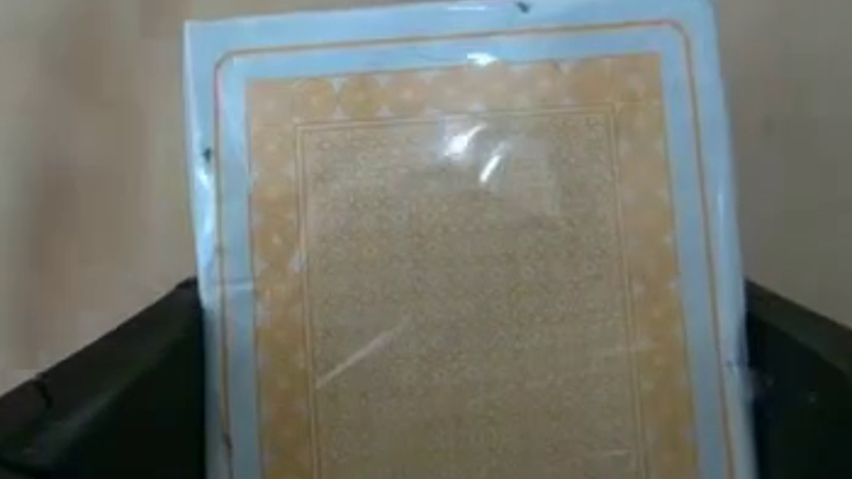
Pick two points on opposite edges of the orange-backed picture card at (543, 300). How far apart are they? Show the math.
True size ≈ 6.2 cm
Edge pixels: (208, 314), (741, 292)
Apparent size = √((741 - 208)² + (314 - 292)²) = 533 px
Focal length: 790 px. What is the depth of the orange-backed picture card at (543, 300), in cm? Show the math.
Distance from the camera = focal length × true size / apparent size = 790 × 6.2 / 533 = 9.2 cm
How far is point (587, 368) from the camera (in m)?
0.092
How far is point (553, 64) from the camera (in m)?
0.094
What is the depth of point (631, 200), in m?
0.093
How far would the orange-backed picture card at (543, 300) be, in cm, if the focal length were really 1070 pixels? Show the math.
Distance from the camera = focal length × true size / apparent size = 1070 × 6.2 / 533 = 12.4 cm
